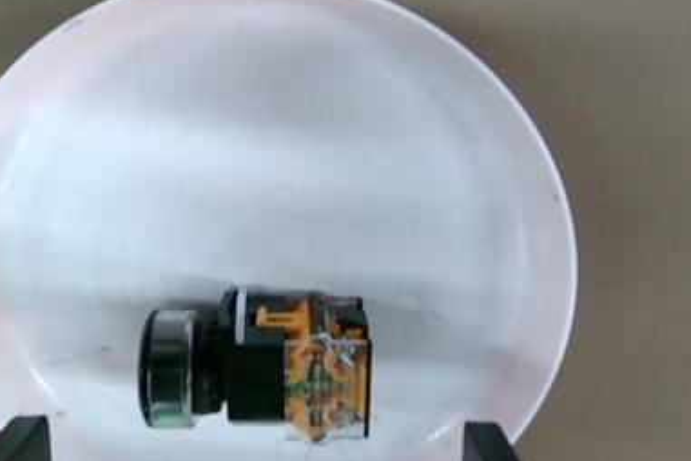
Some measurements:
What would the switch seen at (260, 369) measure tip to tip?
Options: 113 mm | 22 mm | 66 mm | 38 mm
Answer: 66 mm
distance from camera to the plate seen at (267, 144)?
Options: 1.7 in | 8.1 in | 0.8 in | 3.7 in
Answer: 8.1 in
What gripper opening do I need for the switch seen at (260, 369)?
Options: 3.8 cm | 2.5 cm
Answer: 3.8 cm
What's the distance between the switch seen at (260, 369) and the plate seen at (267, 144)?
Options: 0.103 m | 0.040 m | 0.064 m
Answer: 0.064 m
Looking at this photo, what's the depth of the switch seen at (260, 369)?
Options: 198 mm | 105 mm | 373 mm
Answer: 198 mm
